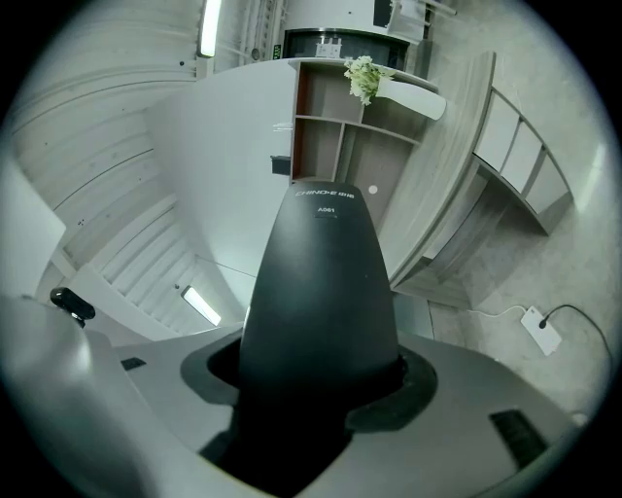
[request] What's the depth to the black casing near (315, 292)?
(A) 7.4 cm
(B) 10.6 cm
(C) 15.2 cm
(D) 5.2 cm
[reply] (A) 7.4 cm
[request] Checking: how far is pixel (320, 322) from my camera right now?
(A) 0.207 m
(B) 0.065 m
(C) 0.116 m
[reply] (B) 0.065 m
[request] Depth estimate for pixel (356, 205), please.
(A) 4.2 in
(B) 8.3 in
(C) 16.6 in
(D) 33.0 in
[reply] (A) 4.2 in
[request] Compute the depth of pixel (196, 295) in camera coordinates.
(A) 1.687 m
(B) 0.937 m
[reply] (A) 1.687 m
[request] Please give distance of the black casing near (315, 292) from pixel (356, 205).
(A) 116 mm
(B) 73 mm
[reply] (B) 73 mm
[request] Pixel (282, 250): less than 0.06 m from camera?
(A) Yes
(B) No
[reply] (B) No
